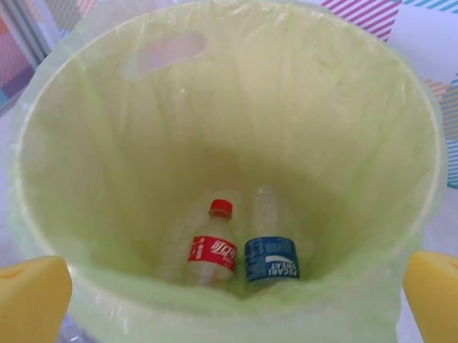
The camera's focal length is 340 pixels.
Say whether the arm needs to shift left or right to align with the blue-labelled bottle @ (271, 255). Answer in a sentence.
To reach the blue-labelled bottle @ (271, 255), the hand has to go right.

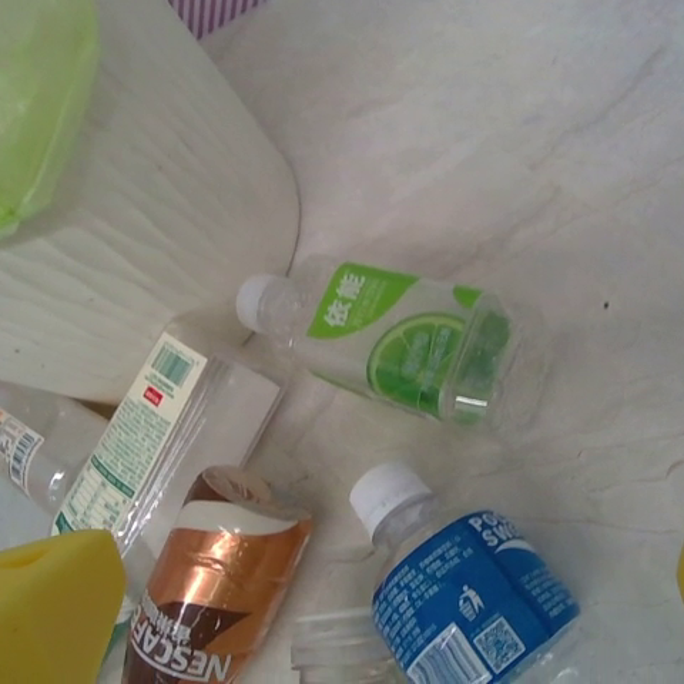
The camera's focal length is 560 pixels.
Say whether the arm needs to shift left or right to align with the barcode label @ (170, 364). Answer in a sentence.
To reach the barcode label @ (170, 364), the hand has to go left.

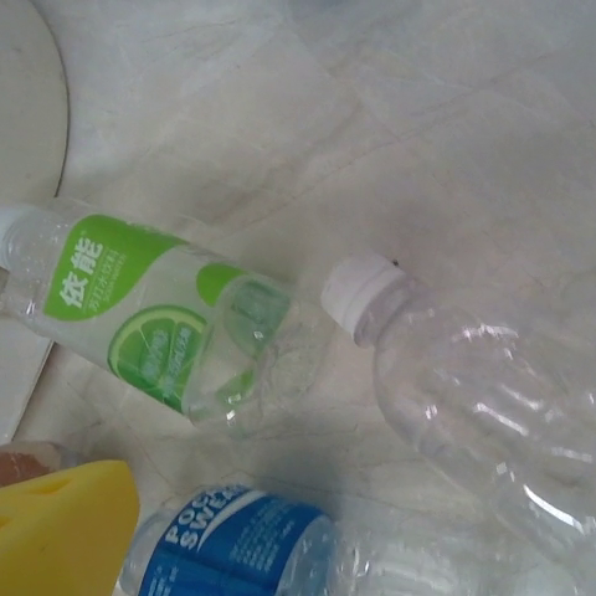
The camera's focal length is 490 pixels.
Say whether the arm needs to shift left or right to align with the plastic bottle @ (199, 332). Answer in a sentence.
To reach the plastic bottle @ (199, 332), the hand has to go left.

